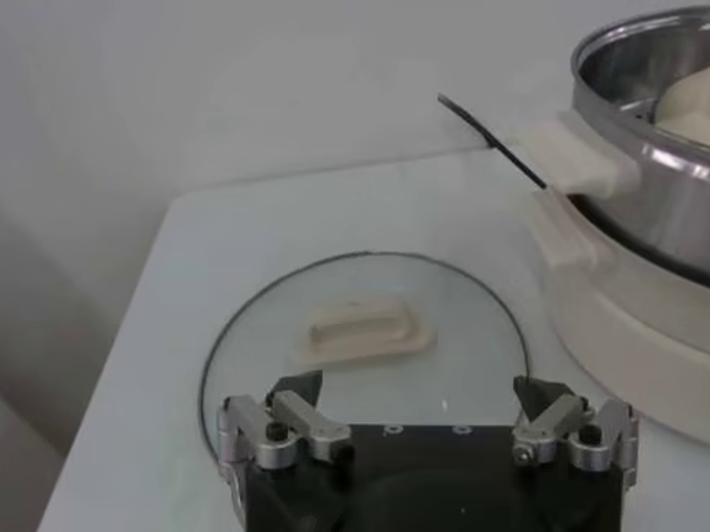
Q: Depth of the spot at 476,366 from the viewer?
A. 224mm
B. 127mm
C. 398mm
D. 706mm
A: C. 398mm
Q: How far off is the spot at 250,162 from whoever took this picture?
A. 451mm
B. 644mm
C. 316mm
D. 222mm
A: B. 644mm
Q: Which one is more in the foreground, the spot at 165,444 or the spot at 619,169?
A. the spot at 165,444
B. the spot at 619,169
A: B. the spot at 619,169
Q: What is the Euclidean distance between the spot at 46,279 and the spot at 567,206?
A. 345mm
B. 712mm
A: B. 712mm
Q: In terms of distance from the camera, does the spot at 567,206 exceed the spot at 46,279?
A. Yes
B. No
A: B. No
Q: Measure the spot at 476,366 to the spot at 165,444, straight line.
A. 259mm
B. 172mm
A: A. 259mm
